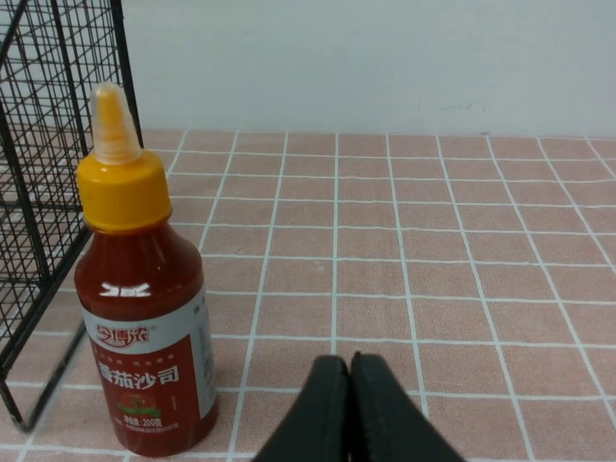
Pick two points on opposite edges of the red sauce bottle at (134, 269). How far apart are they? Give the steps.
True span ~ 4.8 cm
Edges: (75, 285), (198, 253)
Span in pixels = sqrt((198 - 75)**2 + (285 - 253)**2) = 127 px
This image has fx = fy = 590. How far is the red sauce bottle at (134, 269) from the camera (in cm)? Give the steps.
Distance from the camera = focal length * true span / span in pixels = 590 * 4.8 / 127 = 22.3 cm
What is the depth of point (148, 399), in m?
0.254
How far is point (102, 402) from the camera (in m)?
0.309
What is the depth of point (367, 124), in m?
0.591
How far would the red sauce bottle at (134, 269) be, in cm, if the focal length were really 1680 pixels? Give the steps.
Distance from the camera = focal length * true span / span in pixels = 1680 * 4.8 / 127 = 63.5 cm
